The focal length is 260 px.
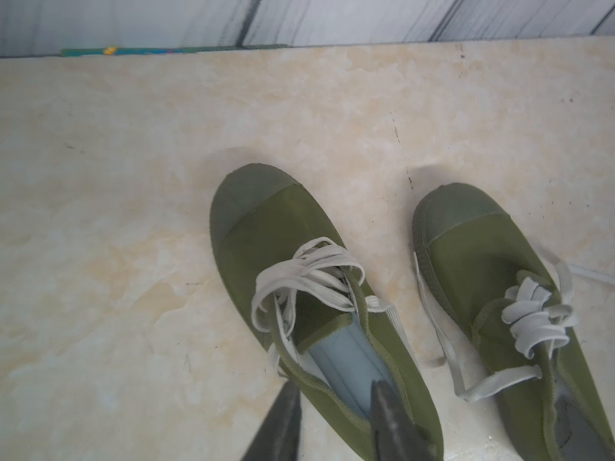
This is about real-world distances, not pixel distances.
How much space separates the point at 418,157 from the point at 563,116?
199 mm

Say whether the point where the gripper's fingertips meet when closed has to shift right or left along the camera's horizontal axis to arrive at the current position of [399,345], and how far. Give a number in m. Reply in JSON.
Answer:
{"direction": "right", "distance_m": 0.061}

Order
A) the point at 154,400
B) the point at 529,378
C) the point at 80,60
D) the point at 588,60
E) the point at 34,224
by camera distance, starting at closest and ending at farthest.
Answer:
the point at 529,378 < the point at 154,400 < the point at 34,224 < the point at 80,60 < the point at 588,60

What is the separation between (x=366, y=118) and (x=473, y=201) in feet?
0.440

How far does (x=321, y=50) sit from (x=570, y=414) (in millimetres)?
391

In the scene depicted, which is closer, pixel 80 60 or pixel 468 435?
pixel 468 435

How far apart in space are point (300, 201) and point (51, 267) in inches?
8.47

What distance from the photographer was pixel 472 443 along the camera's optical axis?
21.7 centimetres

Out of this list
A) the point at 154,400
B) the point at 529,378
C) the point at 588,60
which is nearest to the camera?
the point at 529,378

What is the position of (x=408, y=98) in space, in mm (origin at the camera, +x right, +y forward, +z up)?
(115, 287, 138)

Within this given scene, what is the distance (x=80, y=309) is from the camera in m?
0.225

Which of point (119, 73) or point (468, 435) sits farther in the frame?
point (119, 73)

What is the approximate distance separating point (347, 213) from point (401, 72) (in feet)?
0.561

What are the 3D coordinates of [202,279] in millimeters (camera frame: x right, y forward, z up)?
(-92, 235, -42)

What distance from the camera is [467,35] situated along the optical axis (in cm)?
30.6

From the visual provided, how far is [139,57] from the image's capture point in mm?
272

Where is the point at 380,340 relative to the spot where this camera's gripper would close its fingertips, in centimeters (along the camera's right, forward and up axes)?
(4.4, 7.9, -1.7)

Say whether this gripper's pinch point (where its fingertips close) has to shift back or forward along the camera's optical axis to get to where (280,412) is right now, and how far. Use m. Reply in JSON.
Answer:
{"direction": "back", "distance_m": 0.019}

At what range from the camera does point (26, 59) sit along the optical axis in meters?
0.265

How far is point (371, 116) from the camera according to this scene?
0.915ft

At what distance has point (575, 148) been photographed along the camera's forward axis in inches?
11.28

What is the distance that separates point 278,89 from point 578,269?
1.206 feet

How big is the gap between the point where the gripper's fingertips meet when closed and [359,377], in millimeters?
88

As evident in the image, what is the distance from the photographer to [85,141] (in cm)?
25.4

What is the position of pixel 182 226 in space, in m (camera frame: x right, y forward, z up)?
(-0.112, 0.244, 0.003)

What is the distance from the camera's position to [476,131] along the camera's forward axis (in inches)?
11.15
